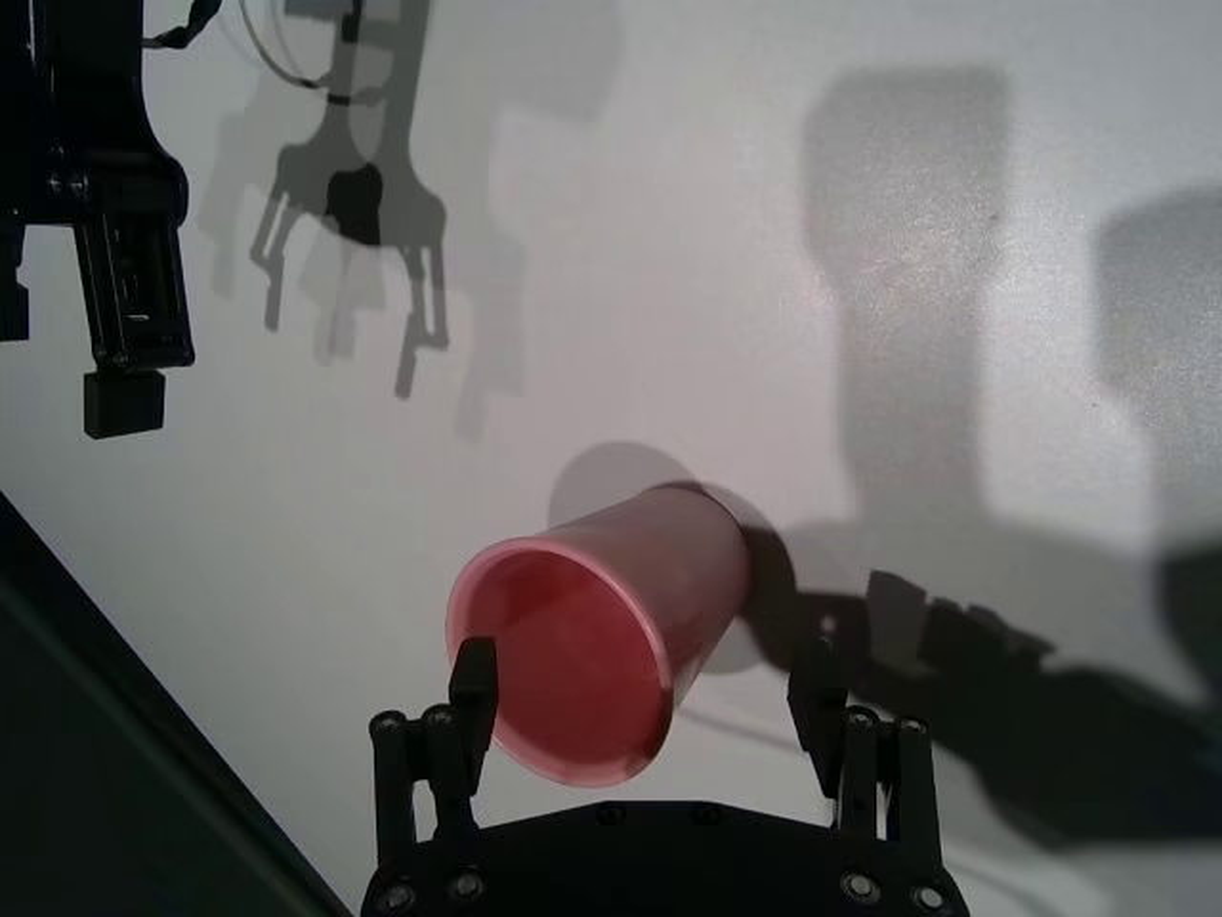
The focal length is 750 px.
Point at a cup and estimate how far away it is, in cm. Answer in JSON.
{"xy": [594, 623], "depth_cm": 24.0}
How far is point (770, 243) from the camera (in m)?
0.220
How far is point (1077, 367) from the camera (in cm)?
18.7
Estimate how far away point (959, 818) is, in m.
0.227
